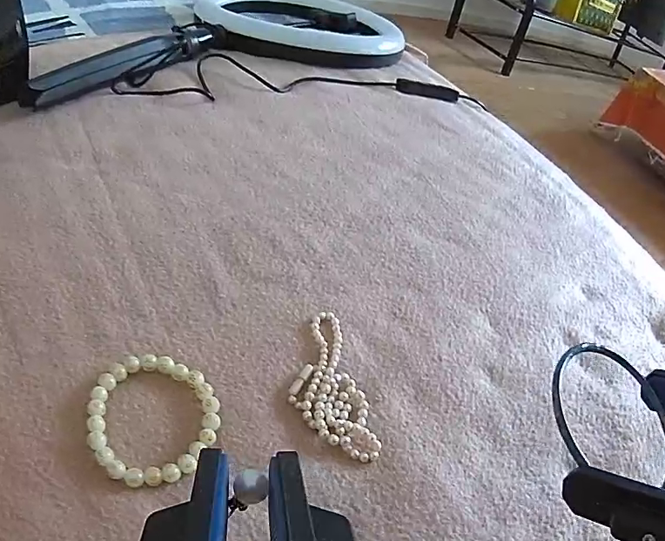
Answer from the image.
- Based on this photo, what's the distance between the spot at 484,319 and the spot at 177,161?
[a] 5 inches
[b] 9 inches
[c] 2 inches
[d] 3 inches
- b
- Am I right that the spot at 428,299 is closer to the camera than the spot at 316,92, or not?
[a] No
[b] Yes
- b
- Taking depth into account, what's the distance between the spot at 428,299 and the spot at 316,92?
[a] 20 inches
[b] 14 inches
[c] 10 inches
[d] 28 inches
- c
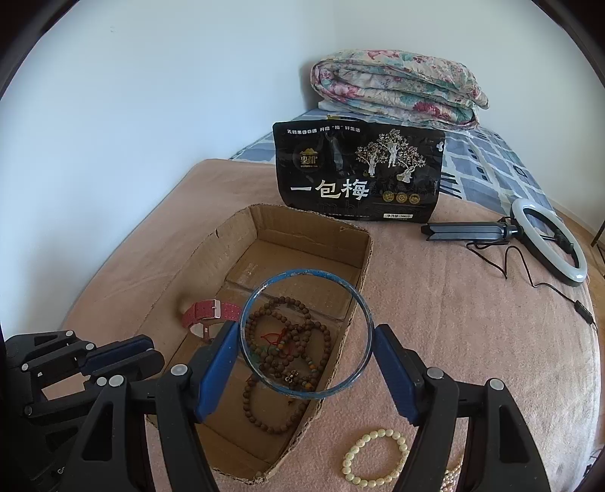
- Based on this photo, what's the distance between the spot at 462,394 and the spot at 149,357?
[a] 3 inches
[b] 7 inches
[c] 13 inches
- b
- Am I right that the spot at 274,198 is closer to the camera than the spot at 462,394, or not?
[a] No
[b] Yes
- a
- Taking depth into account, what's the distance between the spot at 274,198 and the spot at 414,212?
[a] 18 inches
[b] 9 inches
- b
